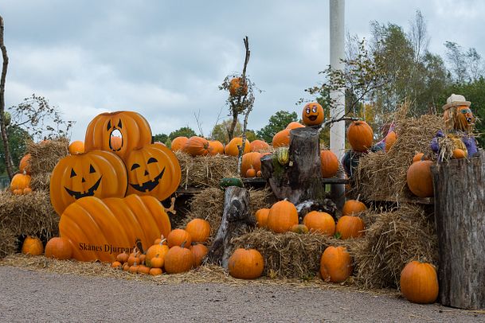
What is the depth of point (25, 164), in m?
9.98
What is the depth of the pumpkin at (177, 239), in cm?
743.4
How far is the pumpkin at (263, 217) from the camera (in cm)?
731.4
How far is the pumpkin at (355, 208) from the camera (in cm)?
760.2
